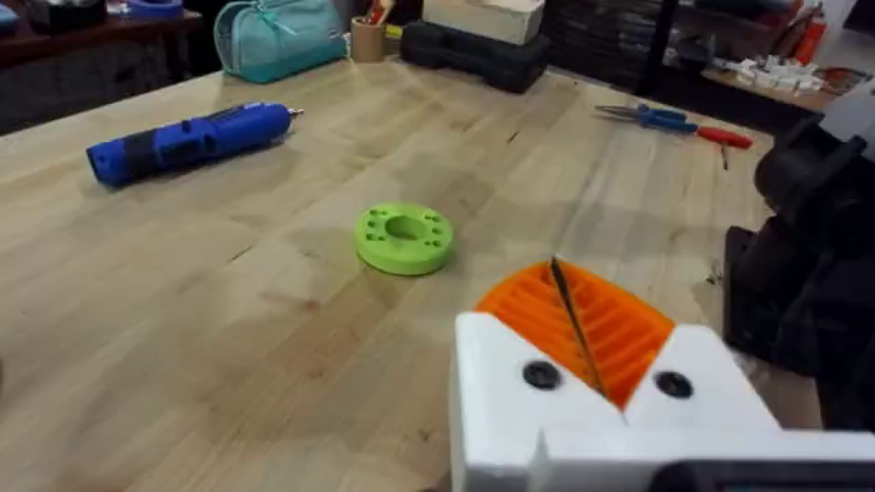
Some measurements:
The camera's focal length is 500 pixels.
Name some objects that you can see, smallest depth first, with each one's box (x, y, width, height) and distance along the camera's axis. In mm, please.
- green round plastic disc: [355, 204, 99, 72]; 459 mm
- blue electric screwdriver: [86, 102, 218, 85]; 516 mm
- teal pencil case: [213, 0, 133, 83]; 678 mm
- blue pliers: [596, 104, 103, 30]; 793 mm
- black tool case: [401, 22, 149, 71]; 811 mm
- brown pen holder: [351, 18, 35, 45]; 826 mm

